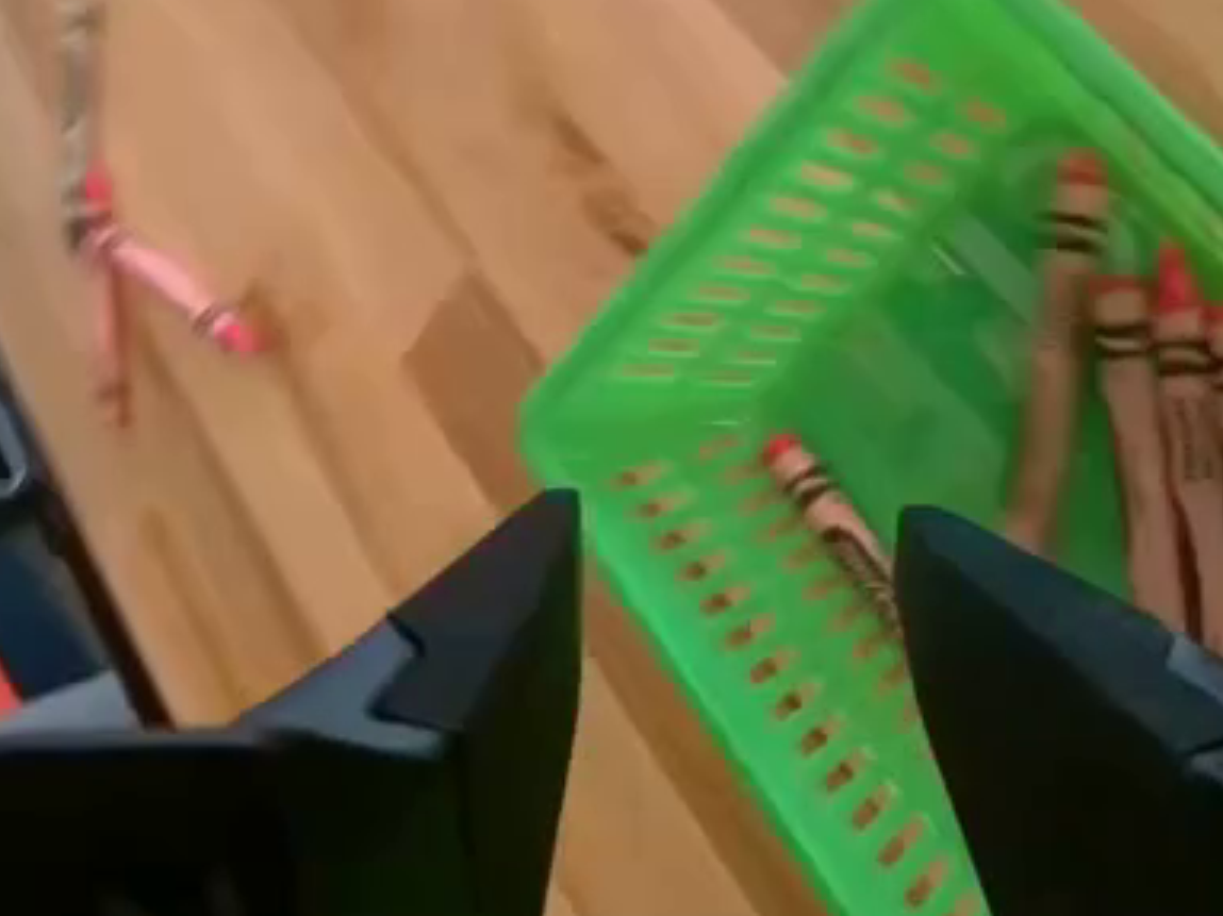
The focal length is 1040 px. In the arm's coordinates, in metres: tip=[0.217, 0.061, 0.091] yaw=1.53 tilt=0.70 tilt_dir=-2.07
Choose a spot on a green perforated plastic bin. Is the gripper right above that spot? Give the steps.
Green perforated plastic bin: pixel (815, 317)
Where the gripper would land: (1050, 441)
Error right in the image ≈ -0.045 m
Error up in the image ≈ 0.021 m
Image right, in the arm's axes = (cos(yaw), sin(yaw)) = (cos(1.53), sin(1.53)) = (0.041, 0.999)
Image up, in the arm's axes = (-sin(yaw), cos(yaw)) = (-0.999, 0.041)
Move = error right · image right + error up · image up = -0.045 · (0.041, 0.999) + 0.021 · (-0.999, 0.041) = (-0.023, -0.044) m
New position = tip + move = (0.217, 0.061) + (-0.023, -0.044) = (0.194, 0.017) m
Length of the move = √((-0.023)² + (-0.044)²) = 0.050 m
Lined up (within 0.02 m)? 0.050 ≥ 0.02, so no
